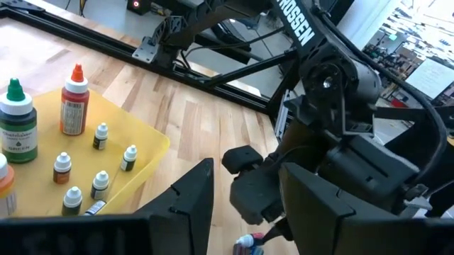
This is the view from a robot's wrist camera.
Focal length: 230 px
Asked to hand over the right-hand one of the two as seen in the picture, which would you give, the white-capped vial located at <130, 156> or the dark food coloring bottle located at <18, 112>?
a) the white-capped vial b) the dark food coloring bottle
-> a
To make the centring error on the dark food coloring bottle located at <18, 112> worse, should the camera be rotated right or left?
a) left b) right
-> b
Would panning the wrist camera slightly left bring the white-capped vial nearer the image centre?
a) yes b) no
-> a
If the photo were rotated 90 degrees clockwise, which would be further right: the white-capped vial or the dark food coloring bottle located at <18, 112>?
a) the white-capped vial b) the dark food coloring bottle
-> b
